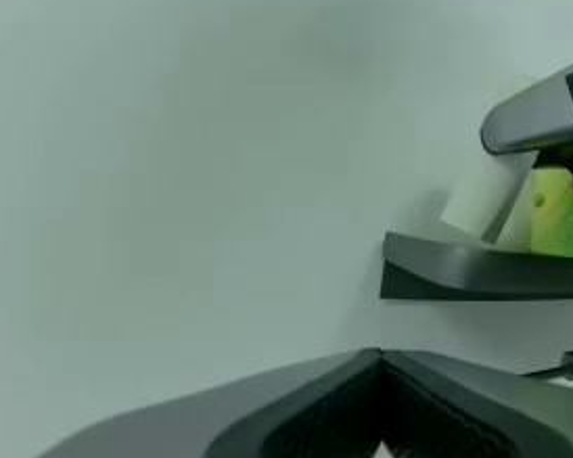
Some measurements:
Between pixel (201,339) and pixel (379,268), what's the distance? Measure in millimeters.
Answer: Around 133 mm, point to point.
What distance separates the shelf seen at (528,277) from the camera? Measure in millimeters.
Answer: 125 mm.
Looking at this photo, what's the depth of pixel (262,348)? Measure in millimeters.
Answer: Roughly 220 mm.
What distance separates pixel (379,268) from the camera? Measure in millimeters.
Answer: 220 mm from the camera.
In three-dimensional space, how far apart are pixel (174,367) and the shelf seen at (528,277)? Measure in millimeters.
Answer: The distance is about 229 mm.
Is the gap between the camera and pixel (201,339) smaller than 90 mm?
Answer: No.
